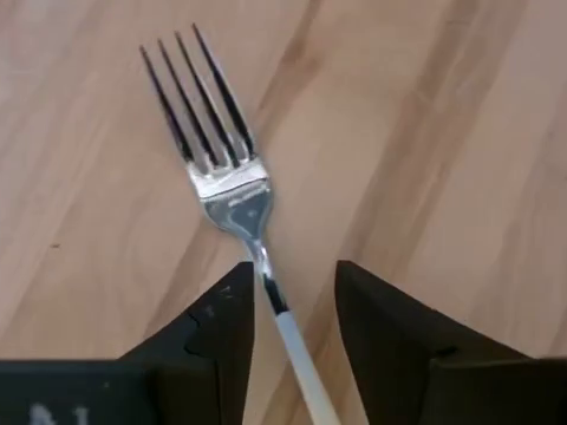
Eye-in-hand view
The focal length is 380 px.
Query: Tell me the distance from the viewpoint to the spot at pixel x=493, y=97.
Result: 139 mm.
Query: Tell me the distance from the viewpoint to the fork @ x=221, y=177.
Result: 134 mm.
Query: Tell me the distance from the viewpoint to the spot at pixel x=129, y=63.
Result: 145 mm.
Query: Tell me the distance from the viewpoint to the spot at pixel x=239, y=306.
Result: 76 mm.
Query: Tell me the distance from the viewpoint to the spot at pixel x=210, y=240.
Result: 133 mm.
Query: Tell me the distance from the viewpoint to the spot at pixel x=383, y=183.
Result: 135 mm.
